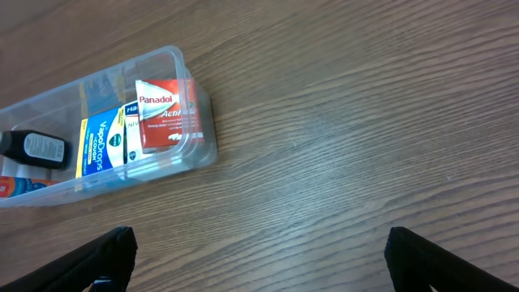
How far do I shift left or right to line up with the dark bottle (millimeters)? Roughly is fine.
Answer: Left by 325 millimetres
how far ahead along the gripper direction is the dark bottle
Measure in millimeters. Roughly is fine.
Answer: 268 millimetres
